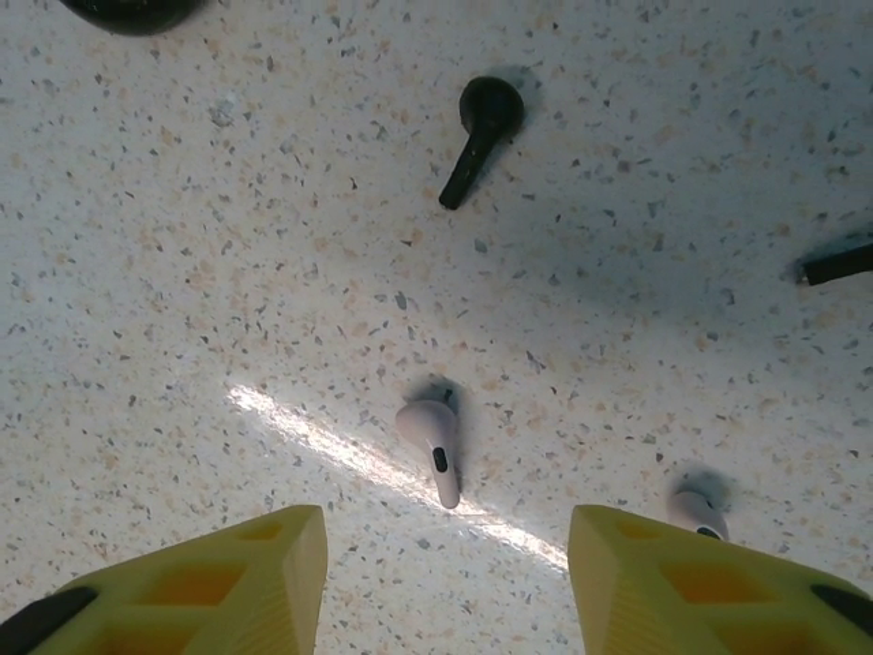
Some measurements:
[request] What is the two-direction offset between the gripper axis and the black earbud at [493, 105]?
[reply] 1.1 centimetres right / 6.5 centimetres up.
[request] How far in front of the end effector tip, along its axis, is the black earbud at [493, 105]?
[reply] 6.9 centimetres.
